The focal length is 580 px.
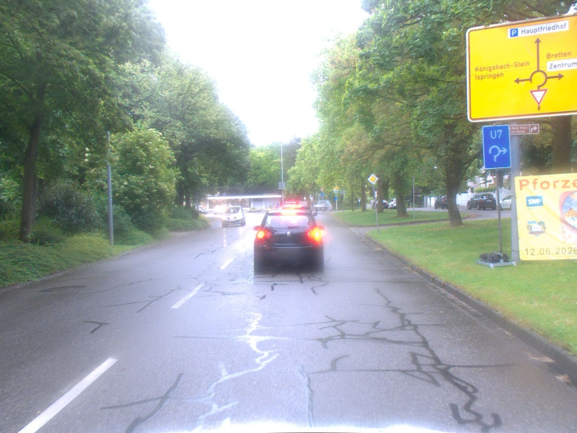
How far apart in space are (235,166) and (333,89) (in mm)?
14045

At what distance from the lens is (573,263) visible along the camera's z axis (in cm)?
1147

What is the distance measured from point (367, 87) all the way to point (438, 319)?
12555mm

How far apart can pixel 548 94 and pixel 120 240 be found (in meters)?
20.2

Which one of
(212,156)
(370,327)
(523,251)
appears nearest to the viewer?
(370,327)

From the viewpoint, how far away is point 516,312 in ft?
24.9

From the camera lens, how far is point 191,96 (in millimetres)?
45224

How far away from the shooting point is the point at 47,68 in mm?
17066

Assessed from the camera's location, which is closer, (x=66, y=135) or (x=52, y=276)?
(x=52, y=276)

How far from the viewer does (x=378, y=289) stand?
11.2 m

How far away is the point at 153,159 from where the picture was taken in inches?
1162

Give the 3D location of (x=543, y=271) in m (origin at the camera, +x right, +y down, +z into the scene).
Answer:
(4.79, 0.99, 10.78)

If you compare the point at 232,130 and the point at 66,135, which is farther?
the point at 232,130

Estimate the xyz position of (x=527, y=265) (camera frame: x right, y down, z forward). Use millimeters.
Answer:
(5015, 975, 12046)

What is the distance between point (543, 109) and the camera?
40.6 ft

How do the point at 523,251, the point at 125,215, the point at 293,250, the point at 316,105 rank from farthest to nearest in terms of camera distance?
the point at 316,105 → the point at 125,215 → the point at 523,251 → the point at 293,250

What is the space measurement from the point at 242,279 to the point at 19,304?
14.3ft

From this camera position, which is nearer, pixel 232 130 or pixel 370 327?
pixel 370 327

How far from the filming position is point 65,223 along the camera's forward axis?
2229 cm

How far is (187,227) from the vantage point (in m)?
42.0

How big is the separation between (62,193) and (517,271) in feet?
58.0

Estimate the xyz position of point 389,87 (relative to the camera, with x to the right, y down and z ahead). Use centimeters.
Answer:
(360, -440, 2065)

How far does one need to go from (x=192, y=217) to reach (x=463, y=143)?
21.5m
